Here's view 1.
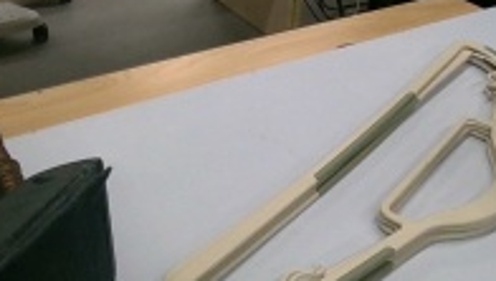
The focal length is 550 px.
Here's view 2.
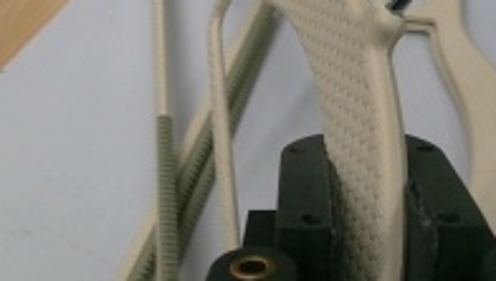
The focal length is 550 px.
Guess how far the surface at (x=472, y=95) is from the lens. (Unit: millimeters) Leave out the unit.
188
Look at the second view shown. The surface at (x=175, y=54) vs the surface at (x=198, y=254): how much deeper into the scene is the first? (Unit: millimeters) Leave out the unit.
60
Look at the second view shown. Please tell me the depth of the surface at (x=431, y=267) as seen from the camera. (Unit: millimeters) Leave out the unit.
73
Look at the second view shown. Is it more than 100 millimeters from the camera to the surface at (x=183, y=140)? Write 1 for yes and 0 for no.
1
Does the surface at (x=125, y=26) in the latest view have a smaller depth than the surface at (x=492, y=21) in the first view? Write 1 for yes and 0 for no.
1
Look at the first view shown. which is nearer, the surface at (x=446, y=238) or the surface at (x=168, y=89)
surface at (x=446, y=238)
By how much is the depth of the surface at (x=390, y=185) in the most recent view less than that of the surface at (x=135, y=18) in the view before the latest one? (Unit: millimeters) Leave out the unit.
1994
